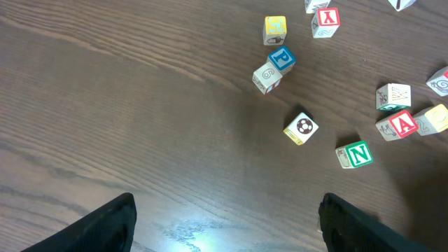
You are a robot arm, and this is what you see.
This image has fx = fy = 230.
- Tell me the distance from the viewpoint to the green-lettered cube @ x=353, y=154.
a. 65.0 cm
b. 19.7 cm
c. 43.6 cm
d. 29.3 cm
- d.
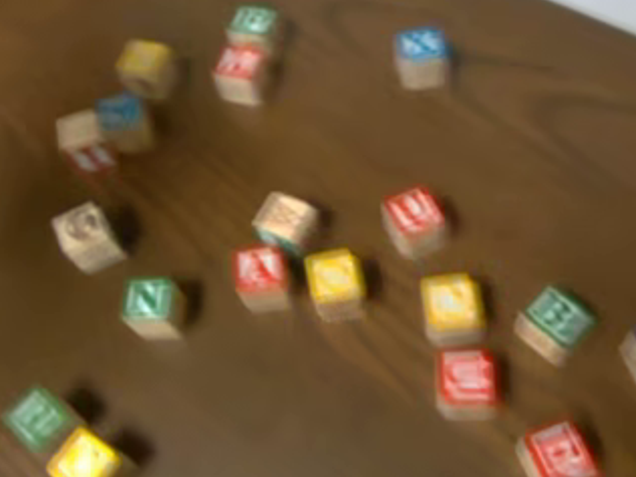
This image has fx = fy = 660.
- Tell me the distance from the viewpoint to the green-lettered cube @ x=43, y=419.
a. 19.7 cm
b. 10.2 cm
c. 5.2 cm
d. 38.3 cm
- d.
